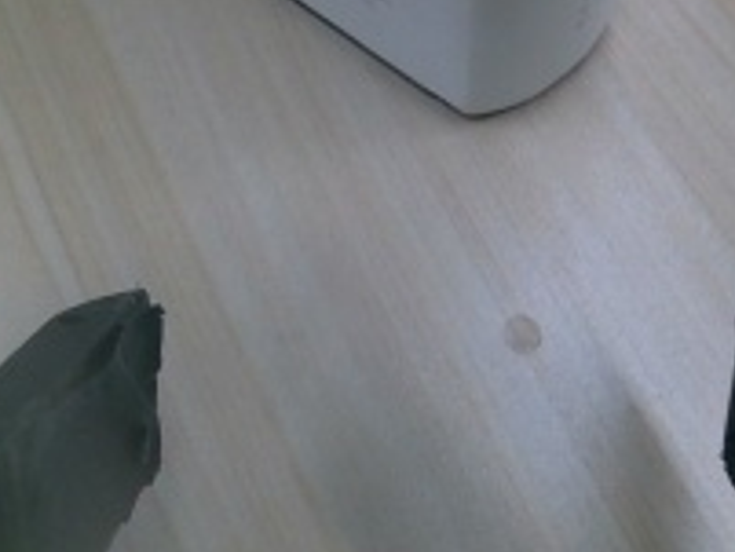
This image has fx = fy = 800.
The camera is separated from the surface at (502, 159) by 0.144 m.
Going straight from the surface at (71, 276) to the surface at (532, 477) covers 0.088 m.
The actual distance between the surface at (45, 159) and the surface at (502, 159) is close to 0.086 m.
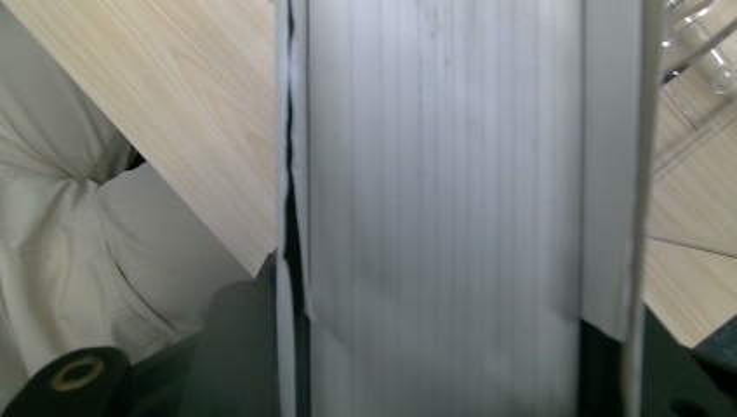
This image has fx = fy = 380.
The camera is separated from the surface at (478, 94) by 0.064 m.
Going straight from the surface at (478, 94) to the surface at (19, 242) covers 0.428 m.
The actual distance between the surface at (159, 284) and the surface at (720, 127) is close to 0.477 m.
